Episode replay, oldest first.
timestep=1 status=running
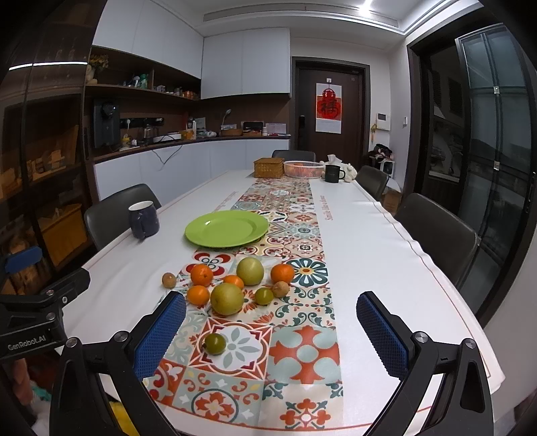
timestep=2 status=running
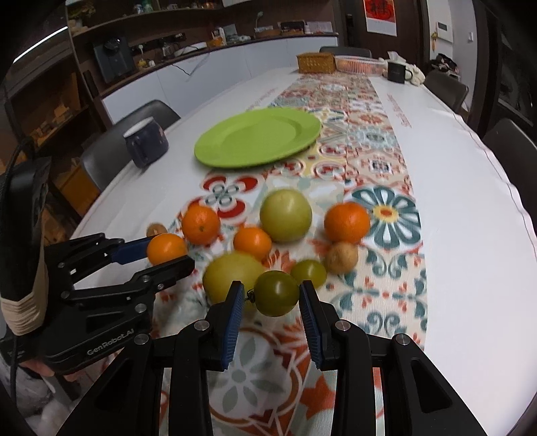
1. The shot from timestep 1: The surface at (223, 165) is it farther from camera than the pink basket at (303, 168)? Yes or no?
Yes.
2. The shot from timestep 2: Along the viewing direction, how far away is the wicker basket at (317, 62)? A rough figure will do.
Around 27 inches.
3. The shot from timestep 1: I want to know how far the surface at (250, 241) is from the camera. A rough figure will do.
Estimated at 18 inches.
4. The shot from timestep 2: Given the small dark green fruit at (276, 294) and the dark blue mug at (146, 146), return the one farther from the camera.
The farther one is the dark blue mug.
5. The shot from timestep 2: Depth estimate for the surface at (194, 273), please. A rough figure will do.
Close to 8 inches.
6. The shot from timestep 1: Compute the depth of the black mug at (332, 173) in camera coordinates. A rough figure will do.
It's about 43 inches away.
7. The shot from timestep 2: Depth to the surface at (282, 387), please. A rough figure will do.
Depth: 5 inches.
